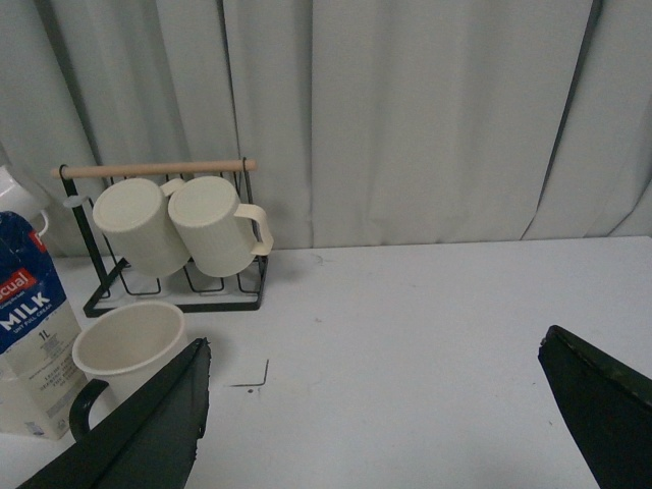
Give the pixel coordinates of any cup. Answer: 127,351
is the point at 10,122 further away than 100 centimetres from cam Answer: No
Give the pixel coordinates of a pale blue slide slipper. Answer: No pale blue slide slipper visible
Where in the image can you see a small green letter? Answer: No small green letter in view
